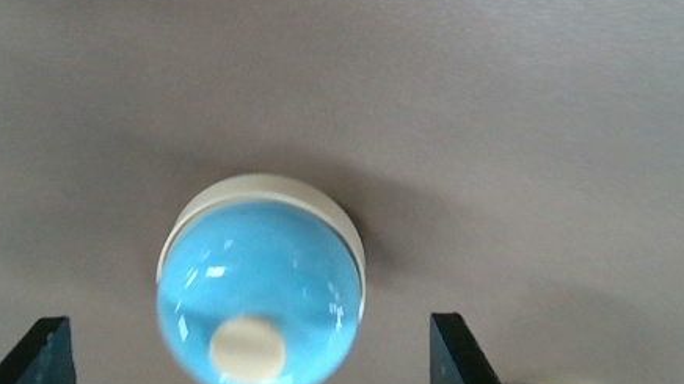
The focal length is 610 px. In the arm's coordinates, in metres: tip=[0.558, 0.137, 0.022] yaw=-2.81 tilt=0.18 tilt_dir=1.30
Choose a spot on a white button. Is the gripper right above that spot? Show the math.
White button: pixel (250, 345)
Where the gripper would land: (250, 325)
Gap right in the picture: about 0.002 m
Gap up in the picture: about 0.003 m
Picture right, in the arm's axes = (cos(yaw), sin(yaw)) = (cos(-2.81), sin(-2.81)) = (-0.946, -0.326)
Picture up, in the arm's axes = (-sin(yaw), cos(yaw)) = (0.326, -0.946)
Move = gap right * picture right + gap up * picture up = 0.002 * (-0.946, -0.326) + 0.003 * (0.326, -0.946) = (-0.001, -0.003) m
Target = tip + move = (0.558, 0.137) + (-0.001, -0.003) = (0.557, 0.134) m
Distance to move = sqrt((-0.001)^2 + (-0.003)^2) = 0.003 m
Lined up (within 0.02 m)? 0.003 < 0.02, so yes
